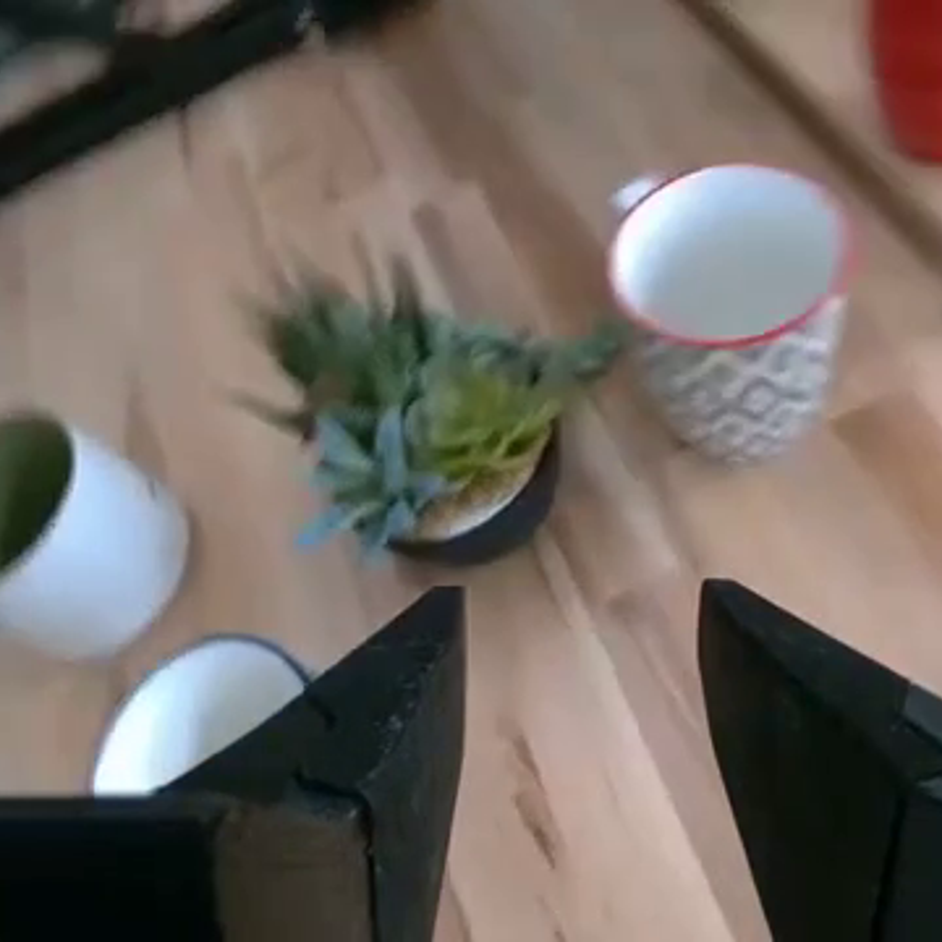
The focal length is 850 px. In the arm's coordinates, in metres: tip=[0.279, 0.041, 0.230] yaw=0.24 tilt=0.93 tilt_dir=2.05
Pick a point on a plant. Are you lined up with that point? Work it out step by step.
Plant: at (435, 391)
Where the gripper would land if it went straight down: (740, 847)
Offset right in the picture ~ -0.091 m
Offset up in the picture ~ 0.163 m
Picture right, in the arm's axes = (cos(yaw), sin(yaw)) = (cos(0.24), sin(0.24)) = (0.971, 0.238)
Picture up, in the arm's axes = (-sin(yaw), cos(yaw)) = (-0.238, 0.971)
Move = offset right * picture right + offset up * picture up = -0.091 * (0.971, 0.238) + 0.163 * (-0.238, 0.971) = (-0.127, 0.137) m
Goal = tip + move = (0.279, 0.041) + (-0.127, 0.137) = (0.152, 0.178) m
Distance to move = sqrt((-0.127)**2 + 0.137**2) = 0.187 m
Lined up (within 0.02 m)? 0.187 >= 0.02, so no
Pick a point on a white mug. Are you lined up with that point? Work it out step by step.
White mug: at (87, 587)
Where the gripper would land if it went straight down: (740, 847)
Offset right in the picture ~ -0.264 m
Offset up in the picture ~ 0.108 m
Picture right, in the arm's axes = (cos(yaw), sin(yaw)) = (cos(0.24), sin(0.24)) = (0.971, 0.238)
Picture up, in the arm's axes = (-sin(yaw), cos(yaw)) = (-0.238, 0.971)
Move = offset right * picture right + offset up * picture up = -0.264 * (0.971, 0.238) + 0.108 * (-0.238, 0.971) = (-0.282, 0.042) m
Goal = tip + move = (0.279, 0.041) + (-0.282, 0.042) = (-0.003, 0.083) m
Distance to move = sqrt((-0.282)**2 + 0.042**2) = 0.285 m
Lined up (within 0.02 m)? 0.285 >= 0.02, so no
